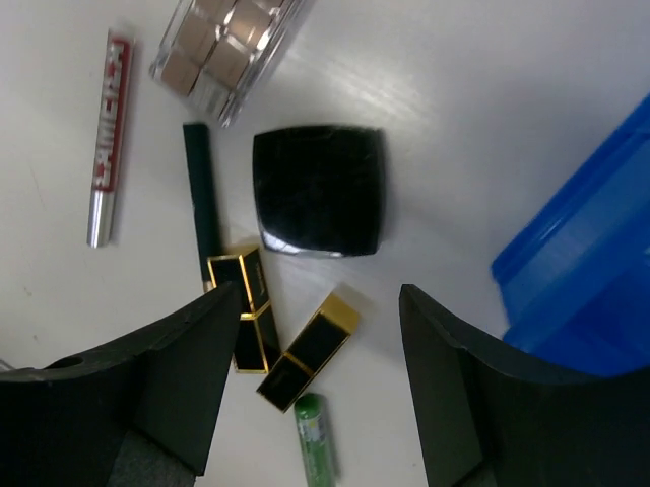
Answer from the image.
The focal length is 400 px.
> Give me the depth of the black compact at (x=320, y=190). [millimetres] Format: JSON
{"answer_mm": 198}
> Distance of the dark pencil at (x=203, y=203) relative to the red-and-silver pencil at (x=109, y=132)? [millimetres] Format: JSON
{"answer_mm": 71}
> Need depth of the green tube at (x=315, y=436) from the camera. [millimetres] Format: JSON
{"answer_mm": 248}
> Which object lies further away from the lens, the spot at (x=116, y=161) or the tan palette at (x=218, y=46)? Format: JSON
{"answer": "spot at (x=116, y=161)"}
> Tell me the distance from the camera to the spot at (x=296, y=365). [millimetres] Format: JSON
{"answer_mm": 228}
